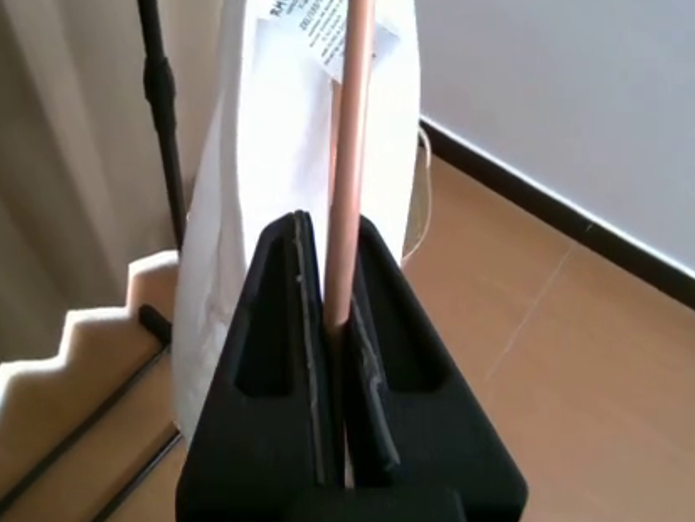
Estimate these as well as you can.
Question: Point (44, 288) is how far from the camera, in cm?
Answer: Depth: 109.9cm.

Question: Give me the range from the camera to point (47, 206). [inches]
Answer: I'd say 37.8in.

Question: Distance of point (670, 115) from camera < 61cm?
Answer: no

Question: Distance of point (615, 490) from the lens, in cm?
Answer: It's 121.0cm away.

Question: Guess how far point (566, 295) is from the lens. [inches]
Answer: Somewhere near 58.5in.

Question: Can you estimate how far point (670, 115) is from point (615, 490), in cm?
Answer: Around 80.3cm, point to point.

